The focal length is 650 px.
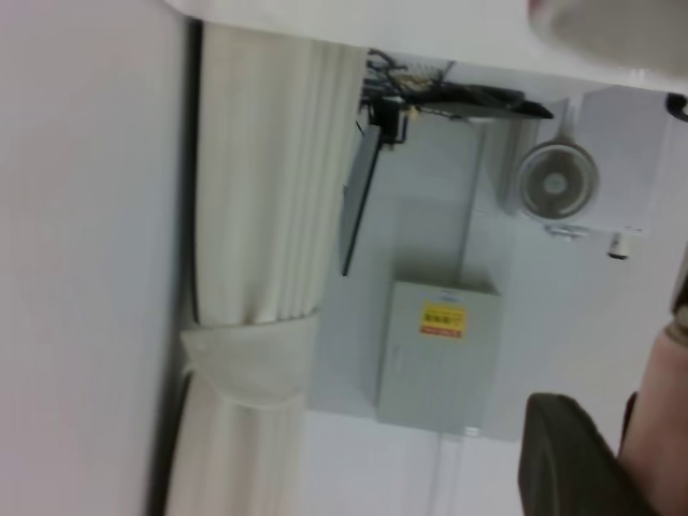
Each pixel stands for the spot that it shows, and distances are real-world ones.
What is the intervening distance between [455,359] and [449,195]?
0.85 meters

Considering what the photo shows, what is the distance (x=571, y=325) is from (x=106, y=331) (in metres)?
3.15

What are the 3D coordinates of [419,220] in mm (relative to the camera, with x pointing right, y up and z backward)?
(424, 222, -3395)

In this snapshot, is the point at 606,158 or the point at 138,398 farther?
the point at 606,158

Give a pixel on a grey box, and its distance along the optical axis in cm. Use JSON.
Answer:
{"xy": [441, 356], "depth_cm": 340.7}

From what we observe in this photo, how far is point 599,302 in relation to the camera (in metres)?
3.36

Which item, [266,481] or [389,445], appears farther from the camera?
[389,445]

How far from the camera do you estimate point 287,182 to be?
2.313 feet

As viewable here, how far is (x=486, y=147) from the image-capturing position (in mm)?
3331

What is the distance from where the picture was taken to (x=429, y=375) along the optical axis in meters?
3.42

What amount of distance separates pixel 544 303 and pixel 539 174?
2.307 feet

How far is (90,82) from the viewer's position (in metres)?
0.48

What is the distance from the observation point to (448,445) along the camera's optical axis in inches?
137.14

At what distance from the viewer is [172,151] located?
0.67 metres

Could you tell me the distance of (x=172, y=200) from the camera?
694mm

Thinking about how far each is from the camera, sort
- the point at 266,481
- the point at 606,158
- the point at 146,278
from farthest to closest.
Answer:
the point at 606,158, the point at 266,481, the point at 146,278

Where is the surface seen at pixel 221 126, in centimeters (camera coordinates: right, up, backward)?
(-12.0, 14.2, -67.9)

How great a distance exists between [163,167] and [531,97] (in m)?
1.14
